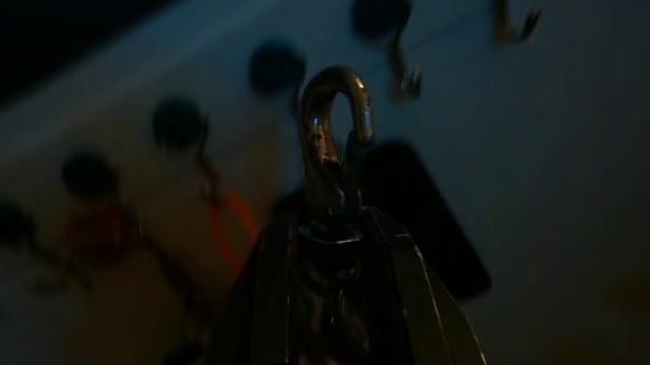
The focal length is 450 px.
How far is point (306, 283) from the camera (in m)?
0.104
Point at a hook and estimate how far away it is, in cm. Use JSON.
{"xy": [331, 184], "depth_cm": 10.2}
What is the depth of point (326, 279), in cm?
10.2
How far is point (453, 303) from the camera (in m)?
0.077
